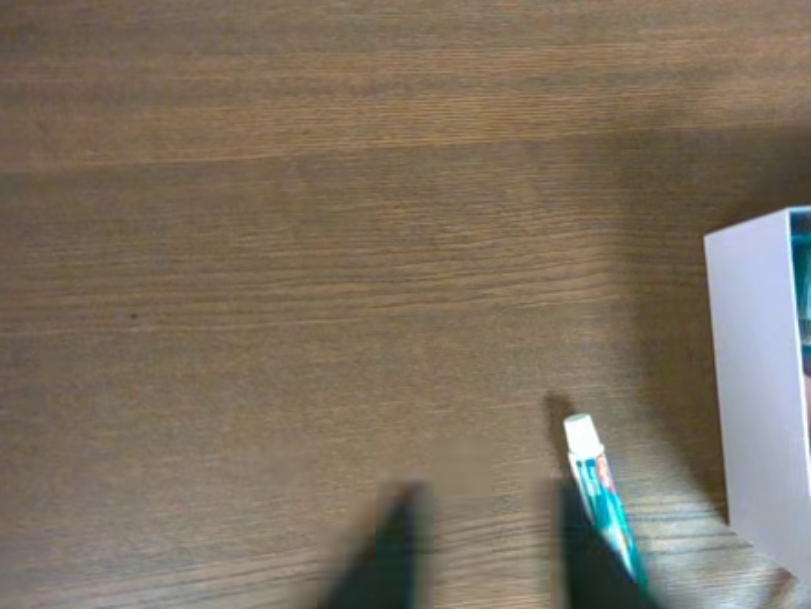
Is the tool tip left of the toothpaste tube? yes
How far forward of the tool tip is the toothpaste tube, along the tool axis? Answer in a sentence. The forward offset of the toothpaste tube from the gripper's fingertips along the gripper's pointing direction is 8.1 inches.
